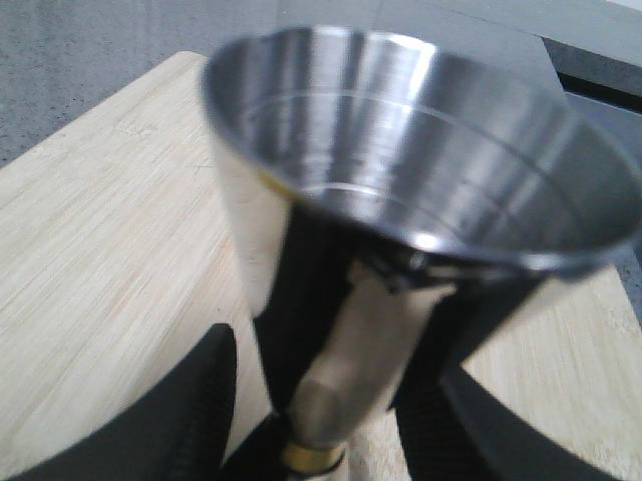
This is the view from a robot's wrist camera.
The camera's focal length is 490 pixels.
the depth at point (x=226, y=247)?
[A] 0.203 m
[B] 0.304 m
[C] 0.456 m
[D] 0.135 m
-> A
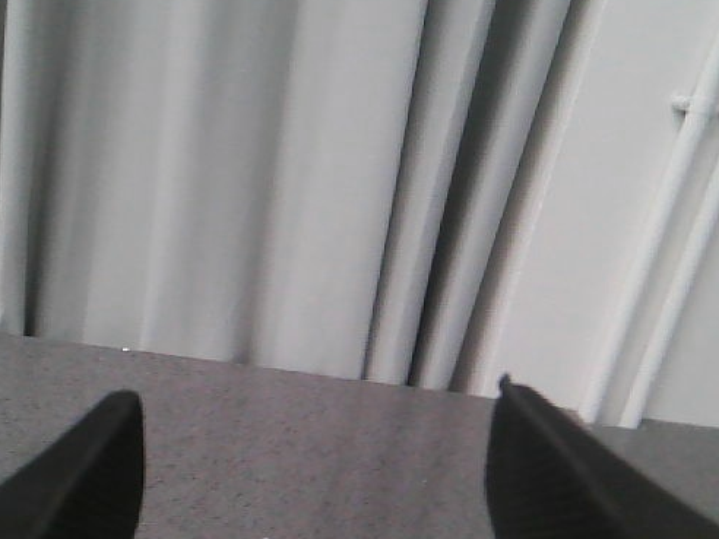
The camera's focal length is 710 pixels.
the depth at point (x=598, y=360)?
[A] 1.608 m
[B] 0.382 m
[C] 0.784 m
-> C
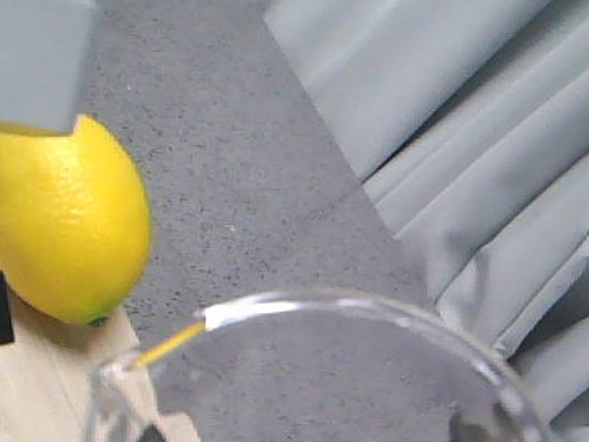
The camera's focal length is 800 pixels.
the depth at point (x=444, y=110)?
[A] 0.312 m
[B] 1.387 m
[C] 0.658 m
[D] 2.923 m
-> C
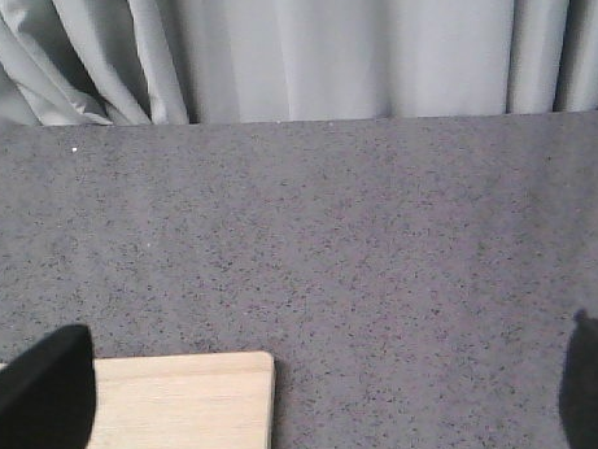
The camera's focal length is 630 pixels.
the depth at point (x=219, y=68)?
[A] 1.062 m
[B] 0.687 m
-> B
